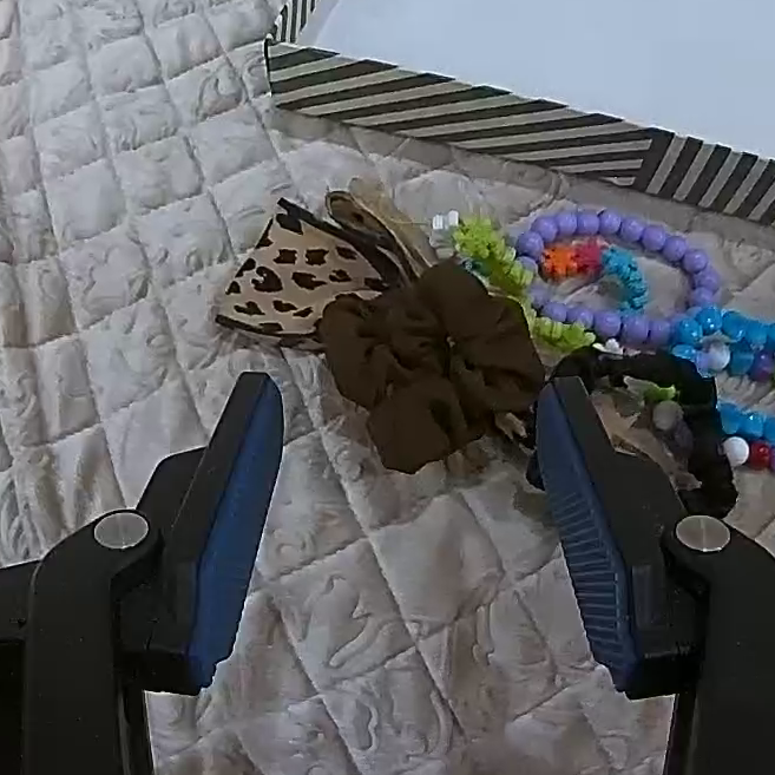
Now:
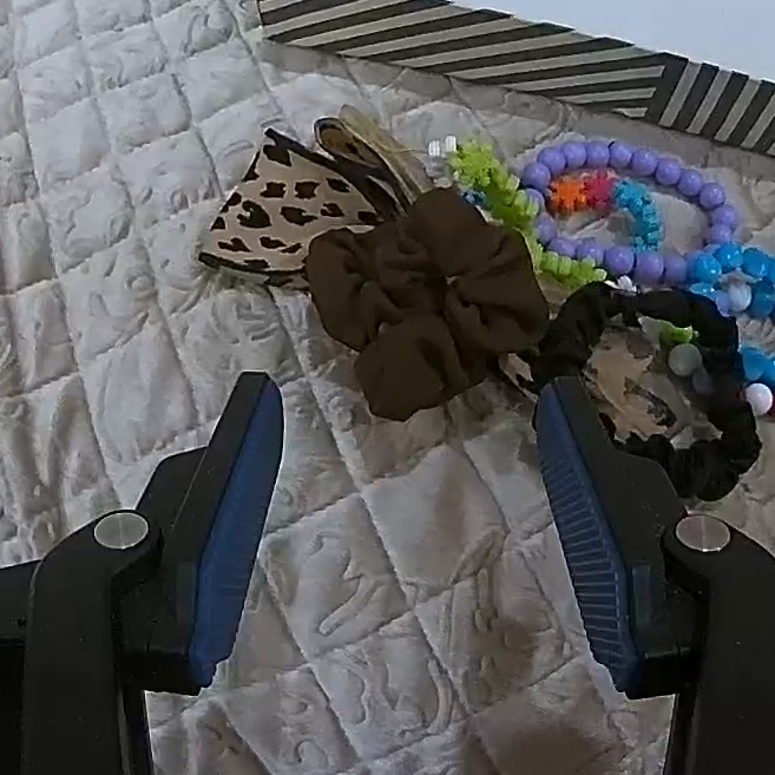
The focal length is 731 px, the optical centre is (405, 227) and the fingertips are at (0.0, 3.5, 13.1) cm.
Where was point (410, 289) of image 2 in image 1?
[419, 353]
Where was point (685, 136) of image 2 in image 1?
[671, 202]
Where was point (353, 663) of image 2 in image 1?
[361, 694]
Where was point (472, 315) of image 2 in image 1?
[476, 377]
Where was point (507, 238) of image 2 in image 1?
[508, 308]
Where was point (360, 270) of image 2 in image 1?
[372, 335]
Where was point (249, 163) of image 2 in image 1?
[262, 229]
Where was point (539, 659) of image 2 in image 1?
[533, 690]
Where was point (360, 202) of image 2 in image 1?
[366, 269]
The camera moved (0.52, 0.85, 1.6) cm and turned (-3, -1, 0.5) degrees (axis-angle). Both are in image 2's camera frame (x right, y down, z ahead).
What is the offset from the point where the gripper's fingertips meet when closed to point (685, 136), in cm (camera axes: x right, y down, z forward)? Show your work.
In image 1: (671, 202)
Lens distortion: too large to triangulate
Estimated depth ≈ 25.4 cm
Right of the camera ≈ 10.3 cm
Down from the camera ≈ -3.3 cm
From the fingertips = (right, down, depth) - fingertips = (10.3, -3.3, 25.4) - (0.0, 3.5, 13.1) = (10.3, -6.8, 12.3) cm
Between the fingers? no
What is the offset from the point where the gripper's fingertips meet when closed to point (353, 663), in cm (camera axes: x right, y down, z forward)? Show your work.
In image 1: (361, 694)
Lens distortion: noticeable, but triangulation still works here
Without the rotation = (361, 694) rotated by (3, 1, -0.5) degrees = (379, 642)
Parallax in x = 379 - 353 = 26 px
Pixels from centre = 379 - 405 = -26 px
Depth = (focal length × move right - pixels from centre × move ahead) / parallax = (731 × 0.52 - (-26) × 1.6) / 26 = (380.12 - (-41.6)) / 26 = 421.72 / 26 = 16.2 cm
Right of the camera ≈ -1.3 cm
Down from the camera ≈ 11.1 cm
From the fingertips = (right, down, depth) - fingertips = (-1.3, 11.1, 16.2) - (0.0, 3.5, 13.1) = (-1.3, 7.6, 3.1) cm
Between the fingers? no
